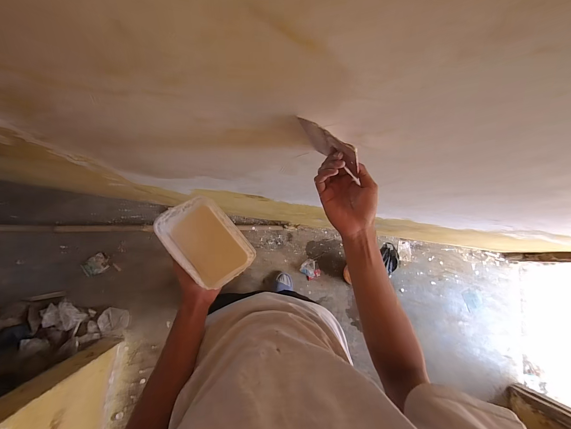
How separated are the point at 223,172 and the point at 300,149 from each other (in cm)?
28.0

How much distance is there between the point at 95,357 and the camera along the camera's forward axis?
103.3cm

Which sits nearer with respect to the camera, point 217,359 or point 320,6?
point 320,6

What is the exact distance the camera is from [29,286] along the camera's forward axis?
4.158 ft

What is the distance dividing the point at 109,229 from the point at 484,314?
7.277 ft

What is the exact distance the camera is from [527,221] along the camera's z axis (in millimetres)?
846

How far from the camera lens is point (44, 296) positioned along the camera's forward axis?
3.971 feet

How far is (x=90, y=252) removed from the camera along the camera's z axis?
1297mm

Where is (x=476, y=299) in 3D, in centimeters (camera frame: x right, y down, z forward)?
(118.0, 52.6, 157.0)

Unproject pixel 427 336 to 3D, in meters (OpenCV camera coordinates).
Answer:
(0.865, 0.744, 1.545)

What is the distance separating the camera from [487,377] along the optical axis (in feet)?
5.023

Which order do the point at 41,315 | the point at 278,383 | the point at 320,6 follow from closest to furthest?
the point at 320,6 < the point at 278,383 < the point at 41,315

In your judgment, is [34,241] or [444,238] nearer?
[34,241]

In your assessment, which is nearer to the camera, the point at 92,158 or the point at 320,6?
the point at 320,6

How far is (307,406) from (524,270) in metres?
1.998

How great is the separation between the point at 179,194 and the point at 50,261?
0.849 meters

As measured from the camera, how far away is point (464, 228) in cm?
106.0

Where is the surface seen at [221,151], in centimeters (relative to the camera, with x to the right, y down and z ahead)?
(-14.3, -14.2, 56.8)

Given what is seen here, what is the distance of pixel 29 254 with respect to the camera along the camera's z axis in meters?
1.268

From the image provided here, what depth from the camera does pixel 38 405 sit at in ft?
2.503

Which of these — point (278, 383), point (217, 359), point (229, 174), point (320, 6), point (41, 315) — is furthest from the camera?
point (41, 315)

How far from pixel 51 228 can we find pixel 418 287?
80.37 inches

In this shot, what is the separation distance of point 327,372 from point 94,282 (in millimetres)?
1379
